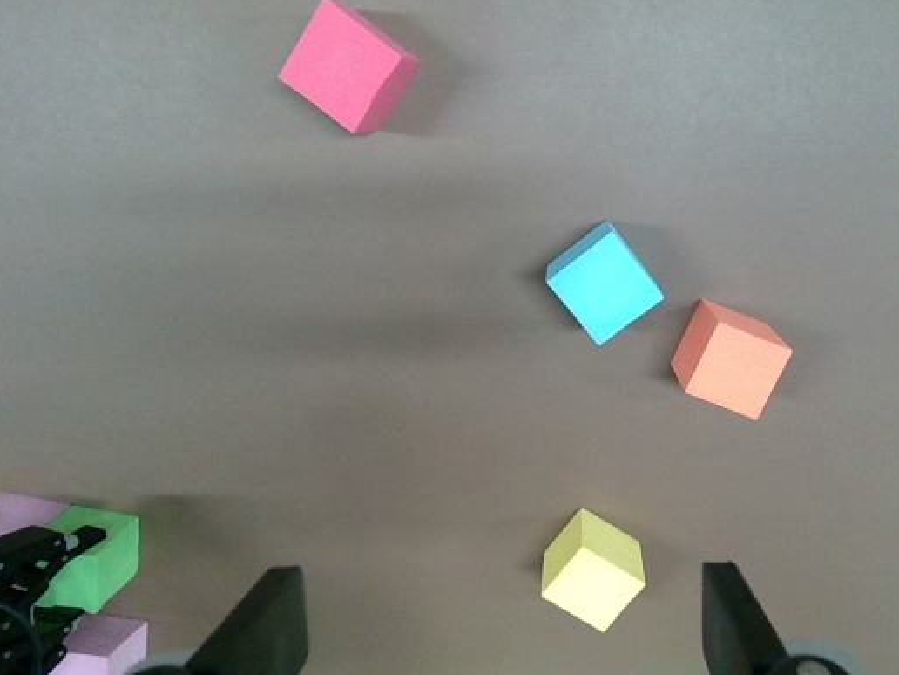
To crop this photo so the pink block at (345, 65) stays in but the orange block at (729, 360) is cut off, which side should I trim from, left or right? right
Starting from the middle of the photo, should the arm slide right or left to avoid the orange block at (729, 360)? left
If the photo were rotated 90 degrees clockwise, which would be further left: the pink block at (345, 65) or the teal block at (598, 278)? the teal block
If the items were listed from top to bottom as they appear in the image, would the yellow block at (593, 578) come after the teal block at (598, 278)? yes
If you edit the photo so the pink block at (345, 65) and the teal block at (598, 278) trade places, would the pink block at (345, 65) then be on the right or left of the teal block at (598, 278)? right
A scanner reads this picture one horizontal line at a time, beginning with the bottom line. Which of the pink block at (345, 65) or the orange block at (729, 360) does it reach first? the orange block
